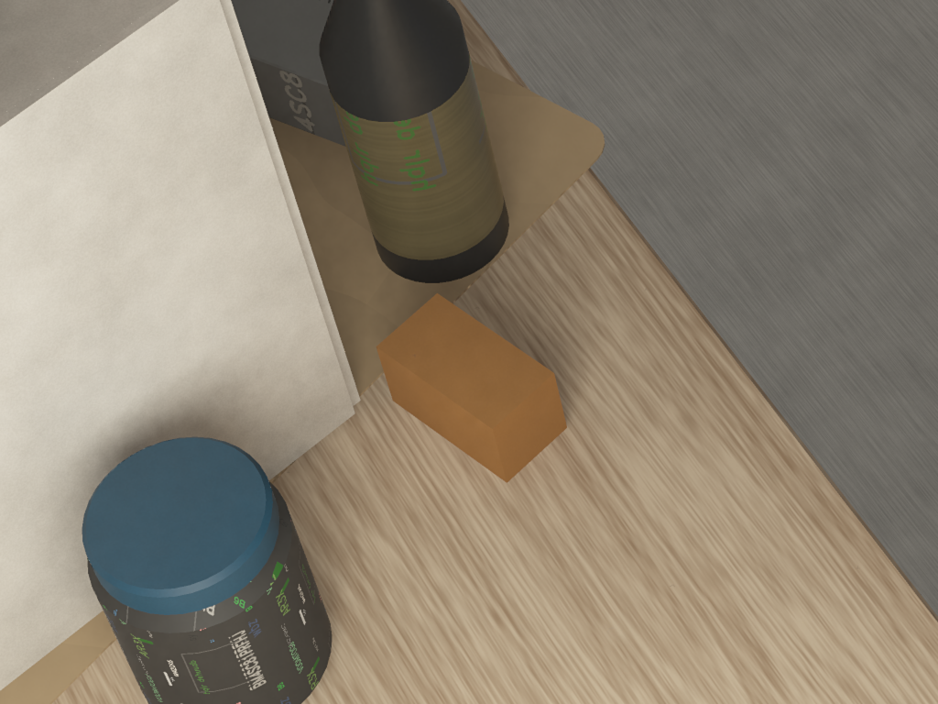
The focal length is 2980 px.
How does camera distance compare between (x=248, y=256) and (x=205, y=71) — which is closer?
(x=205, y=71)

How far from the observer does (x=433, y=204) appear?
118.5 cm

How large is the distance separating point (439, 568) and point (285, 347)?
0.10m

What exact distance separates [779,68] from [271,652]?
1.12 m

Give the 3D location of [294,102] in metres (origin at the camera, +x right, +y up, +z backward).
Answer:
(-0.075, 0.107, -1.275)

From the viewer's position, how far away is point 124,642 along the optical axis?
3.504 ft

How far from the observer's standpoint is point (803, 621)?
3.582 ft

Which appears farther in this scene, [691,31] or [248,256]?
[691,31]

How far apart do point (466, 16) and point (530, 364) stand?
9.19 inches

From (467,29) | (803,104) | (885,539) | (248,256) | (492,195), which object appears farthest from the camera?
(803,104)

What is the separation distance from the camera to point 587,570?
1.12 m

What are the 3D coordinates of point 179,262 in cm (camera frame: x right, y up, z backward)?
(-10.4, 3.2, -106.8)

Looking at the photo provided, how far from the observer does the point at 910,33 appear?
6.906 feet

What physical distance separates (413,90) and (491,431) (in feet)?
0.44

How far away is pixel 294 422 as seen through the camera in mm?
1164

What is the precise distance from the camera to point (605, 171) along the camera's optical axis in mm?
2073

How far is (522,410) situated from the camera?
1136 millimetres

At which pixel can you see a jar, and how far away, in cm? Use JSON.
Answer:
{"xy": [205, 577], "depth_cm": 103.0}
